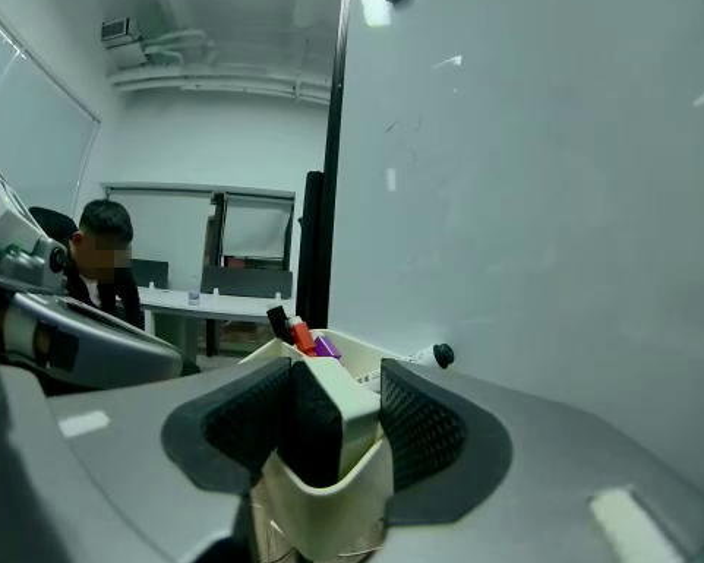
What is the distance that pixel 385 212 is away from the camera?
0.561ft

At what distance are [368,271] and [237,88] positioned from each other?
8.398 ft

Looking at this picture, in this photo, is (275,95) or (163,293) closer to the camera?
(163,293)

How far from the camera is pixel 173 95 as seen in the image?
145.1 centimetres

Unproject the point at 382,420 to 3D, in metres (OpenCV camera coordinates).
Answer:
(0.014, 0.063, 0.093)

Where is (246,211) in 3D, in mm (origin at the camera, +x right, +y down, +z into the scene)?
(-1101, -721, 2087)

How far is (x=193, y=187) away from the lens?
1.766 m

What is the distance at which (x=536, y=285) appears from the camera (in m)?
0.103

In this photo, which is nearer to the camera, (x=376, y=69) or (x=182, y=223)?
(x=376, y=69)

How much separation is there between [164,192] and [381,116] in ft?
8.375

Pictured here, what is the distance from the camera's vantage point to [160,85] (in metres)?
1.253

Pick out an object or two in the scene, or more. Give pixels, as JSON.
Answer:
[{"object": "eraser", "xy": [330, 411]}, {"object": "person", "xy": [101, 253]}]

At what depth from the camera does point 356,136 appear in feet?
0.631

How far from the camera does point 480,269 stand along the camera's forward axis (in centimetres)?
12.4

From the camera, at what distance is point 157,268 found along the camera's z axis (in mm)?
1637

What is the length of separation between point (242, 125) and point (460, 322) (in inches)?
100.69

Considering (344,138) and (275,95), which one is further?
(275,95)

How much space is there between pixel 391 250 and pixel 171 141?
8.867ft
